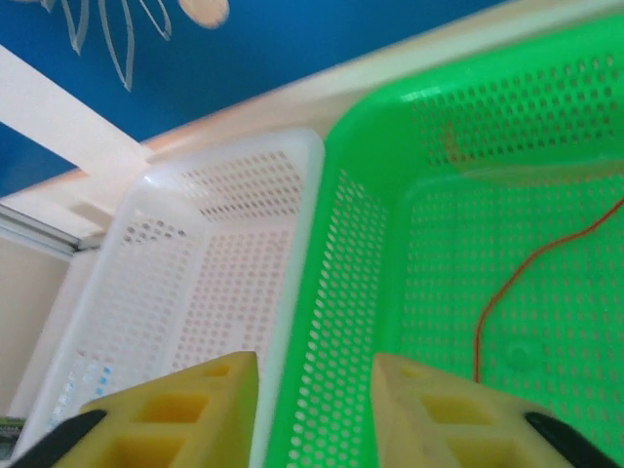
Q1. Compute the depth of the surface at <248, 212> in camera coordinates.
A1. about 435 millimetres

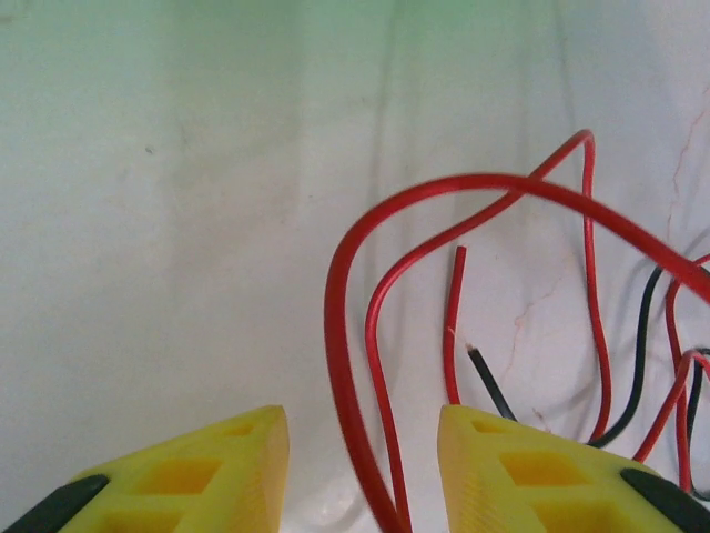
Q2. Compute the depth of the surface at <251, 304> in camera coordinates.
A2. about 108 millimetres

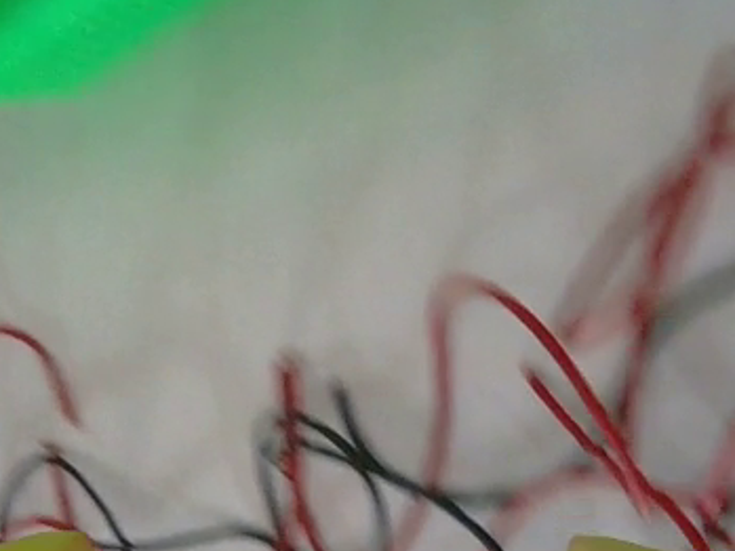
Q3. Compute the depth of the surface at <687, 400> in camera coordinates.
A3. about 228 millimetres

